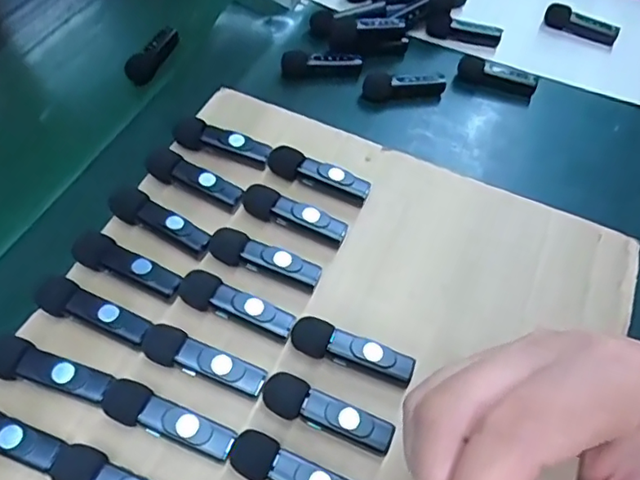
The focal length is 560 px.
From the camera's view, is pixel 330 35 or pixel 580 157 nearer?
pixel 580 157

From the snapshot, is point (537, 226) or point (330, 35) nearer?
point (537, 226)

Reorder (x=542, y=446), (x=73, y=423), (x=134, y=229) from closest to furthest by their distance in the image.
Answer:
(x=542, y=446)
(x=73, y=423)
(x=134, y=229)

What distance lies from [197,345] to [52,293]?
0.268 feet

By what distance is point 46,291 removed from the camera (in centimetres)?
29.0

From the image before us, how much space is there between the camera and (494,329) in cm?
31.1

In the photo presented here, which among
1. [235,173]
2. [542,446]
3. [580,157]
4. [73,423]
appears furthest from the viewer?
[580,157]

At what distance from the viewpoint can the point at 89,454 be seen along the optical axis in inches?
9.83

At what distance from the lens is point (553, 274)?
13.10 inches

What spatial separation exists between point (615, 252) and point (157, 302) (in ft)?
0.894

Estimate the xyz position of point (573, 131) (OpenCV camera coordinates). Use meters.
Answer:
(0.195, -0.084, 0.428)

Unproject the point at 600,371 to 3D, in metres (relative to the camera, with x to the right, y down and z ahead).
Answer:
(0.078, 0.037, 0.155)

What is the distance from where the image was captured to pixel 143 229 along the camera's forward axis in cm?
32.5

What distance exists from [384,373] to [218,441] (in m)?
0.086

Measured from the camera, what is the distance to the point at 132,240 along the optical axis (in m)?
0.325

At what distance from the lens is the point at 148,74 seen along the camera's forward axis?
448 mm

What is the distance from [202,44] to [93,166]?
14.0 centimetres

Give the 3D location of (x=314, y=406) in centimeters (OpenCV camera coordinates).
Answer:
(-0.3, 8.0, 26.9)

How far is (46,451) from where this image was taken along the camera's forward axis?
9.79 inches

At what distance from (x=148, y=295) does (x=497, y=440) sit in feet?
0.690

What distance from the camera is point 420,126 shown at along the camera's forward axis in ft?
1.394

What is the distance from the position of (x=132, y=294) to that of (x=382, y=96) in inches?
9.84
